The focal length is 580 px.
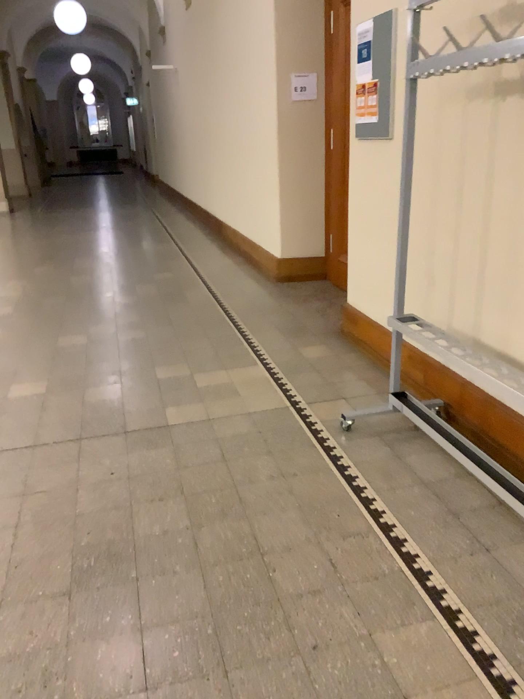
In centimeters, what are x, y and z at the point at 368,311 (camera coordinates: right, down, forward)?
(67, -19, 364)

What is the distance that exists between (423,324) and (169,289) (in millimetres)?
2755

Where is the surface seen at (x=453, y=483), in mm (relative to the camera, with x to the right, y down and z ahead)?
(733, 539, 2223)

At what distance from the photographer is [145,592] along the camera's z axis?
1745 millimetres

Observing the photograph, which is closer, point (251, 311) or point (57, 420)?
point (57, 420)

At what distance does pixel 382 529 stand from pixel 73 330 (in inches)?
111

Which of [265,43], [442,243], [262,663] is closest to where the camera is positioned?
[262,663]

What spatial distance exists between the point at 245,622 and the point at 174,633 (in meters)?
0.20

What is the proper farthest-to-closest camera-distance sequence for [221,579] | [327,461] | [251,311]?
[251,311] > [327,461] > [221,579]

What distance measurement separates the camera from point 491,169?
88.9 inches

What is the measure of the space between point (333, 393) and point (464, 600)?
143 cm

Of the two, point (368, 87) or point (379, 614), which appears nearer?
point (379, 614)

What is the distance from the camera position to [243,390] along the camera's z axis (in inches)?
122

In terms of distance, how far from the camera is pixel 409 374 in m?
2.85

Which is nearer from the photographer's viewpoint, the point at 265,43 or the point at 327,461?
the point at 327,461

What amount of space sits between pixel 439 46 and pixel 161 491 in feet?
6.62

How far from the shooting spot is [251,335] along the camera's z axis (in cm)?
389

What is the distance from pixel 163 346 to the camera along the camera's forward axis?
3.74 meters

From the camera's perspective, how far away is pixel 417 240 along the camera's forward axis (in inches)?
110

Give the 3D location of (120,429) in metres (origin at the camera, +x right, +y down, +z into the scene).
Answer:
(-0.66, 0.41, 2.72)

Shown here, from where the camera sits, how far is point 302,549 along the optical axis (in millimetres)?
1911

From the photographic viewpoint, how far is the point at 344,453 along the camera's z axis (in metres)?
2.46

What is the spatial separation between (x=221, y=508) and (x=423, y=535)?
71 cm
